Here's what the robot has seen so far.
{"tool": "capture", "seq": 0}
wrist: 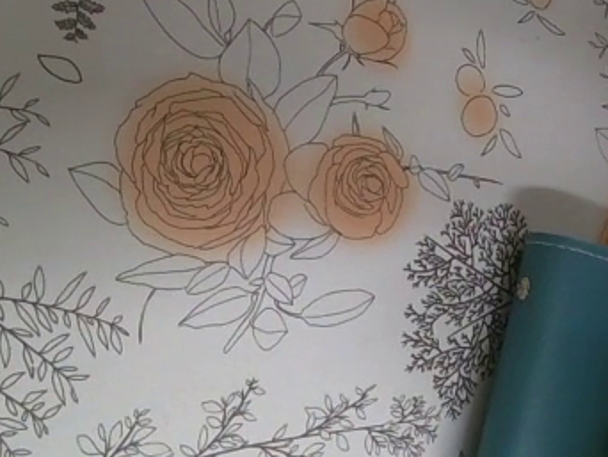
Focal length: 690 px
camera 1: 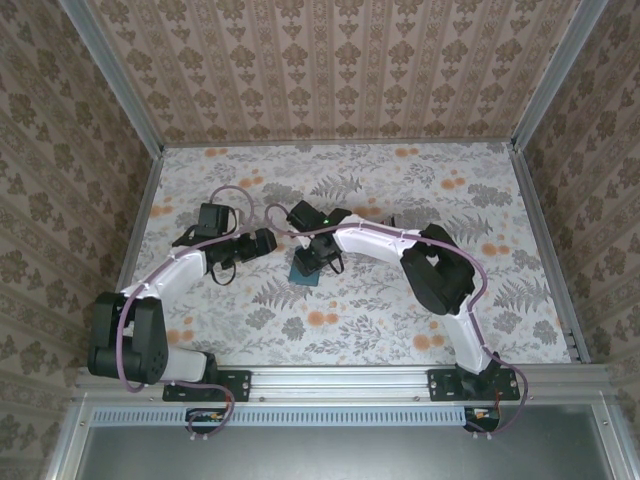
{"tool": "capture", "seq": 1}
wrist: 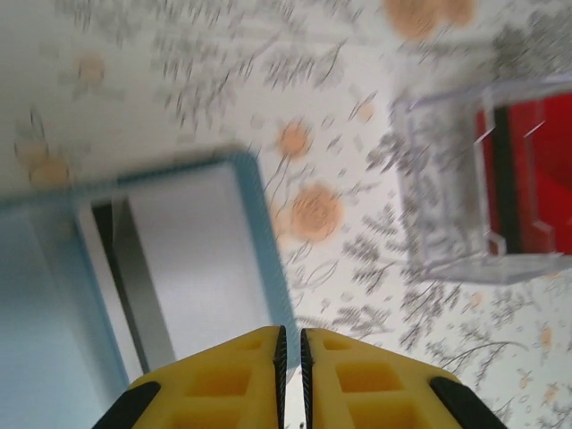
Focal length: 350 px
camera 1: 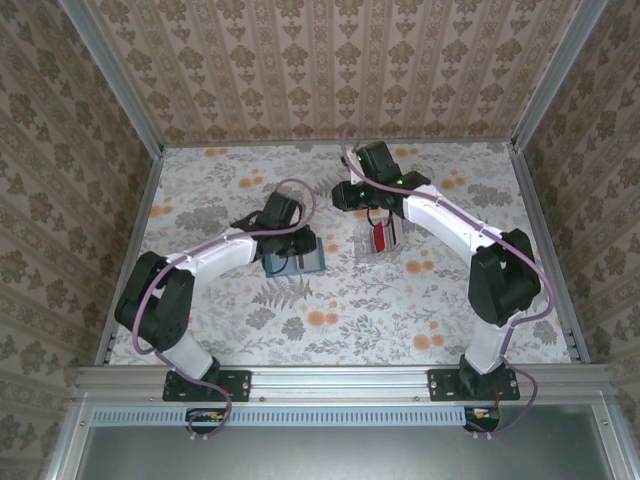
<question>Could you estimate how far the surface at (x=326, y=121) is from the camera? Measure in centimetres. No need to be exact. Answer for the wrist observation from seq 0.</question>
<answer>17 cm</answer>
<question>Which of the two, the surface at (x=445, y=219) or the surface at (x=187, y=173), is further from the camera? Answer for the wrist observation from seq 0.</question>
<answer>the surface at (x=445, y=219)</answer>
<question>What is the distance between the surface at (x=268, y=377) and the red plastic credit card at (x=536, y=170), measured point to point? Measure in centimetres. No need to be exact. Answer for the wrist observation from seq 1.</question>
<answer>20 cm</answer>
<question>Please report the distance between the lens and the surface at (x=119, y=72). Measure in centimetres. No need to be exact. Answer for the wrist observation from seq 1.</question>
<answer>14 cm</answer>
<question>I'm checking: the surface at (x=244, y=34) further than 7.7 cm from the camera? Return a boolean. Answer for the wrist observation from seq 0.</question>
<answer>true</answer>
